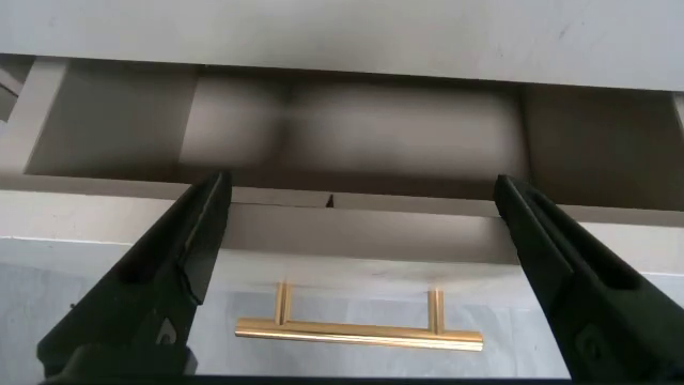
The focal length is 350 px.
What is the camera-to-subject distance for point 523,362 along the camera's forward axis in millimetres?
574

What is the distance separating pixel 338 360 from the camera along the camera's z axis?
58.2 centimetres

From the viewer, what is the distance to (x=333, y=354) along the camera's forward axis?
1.909 ft
